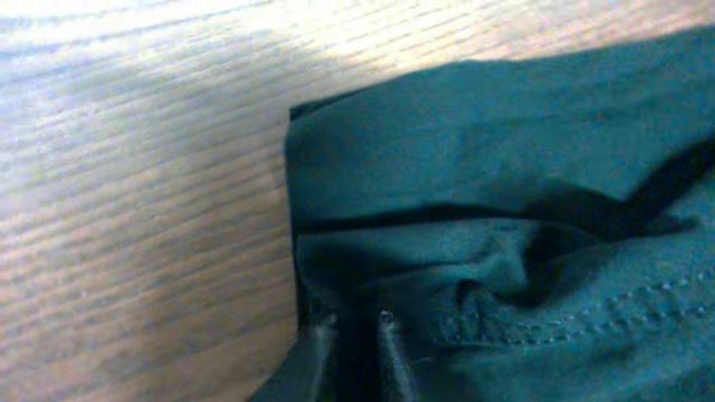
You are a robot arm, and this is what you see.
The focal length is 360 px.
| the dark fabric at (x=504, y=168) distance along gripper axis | 0.05 m |
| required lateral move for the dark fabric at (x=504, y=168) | Right |
